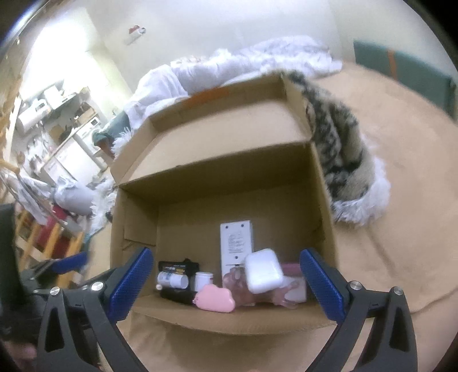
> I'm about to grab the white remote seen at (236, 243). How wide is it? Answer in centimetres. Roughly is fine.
My estimate is 5 centimetres.
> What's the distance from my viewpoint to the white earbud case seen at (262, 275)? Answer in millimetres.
Maybe 182 millimetres.
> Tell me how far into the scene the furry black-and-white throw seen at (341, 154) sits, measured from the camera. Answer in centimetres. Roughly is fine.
26 centimetres or so.
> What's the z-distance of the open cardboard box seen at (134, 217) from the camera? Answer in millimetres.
Its depth is about 266 millimetres.
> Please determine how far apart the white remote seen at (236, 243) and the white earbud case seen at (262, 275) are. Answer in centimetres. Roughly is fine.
Roughly 7 centimetres in a straight line.
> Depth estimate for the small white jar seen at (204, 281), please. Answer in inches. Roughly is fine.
Estimated at 9 inches.
